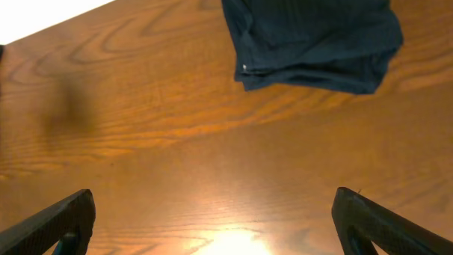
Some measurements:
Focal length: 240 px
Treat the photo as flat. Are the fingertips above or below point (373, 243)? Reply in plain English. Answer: In the photo, the fingertips are above point (373, 243).
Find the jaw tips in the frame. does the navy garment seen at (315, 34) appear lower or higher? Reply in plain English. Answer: In the frame, the navy garment seen at (315, 34) appears higher than the jaw tips.
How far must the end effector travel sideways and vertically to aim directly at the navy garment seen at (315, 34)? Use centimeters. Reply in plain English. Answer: Needs 16.6 cm right and 3.5 cm up to point at the navy garment seen at (315, 34).
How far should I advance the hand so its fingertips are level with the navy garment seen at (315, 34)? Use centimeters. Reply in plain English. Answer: 34.1 cm from the fingertips.
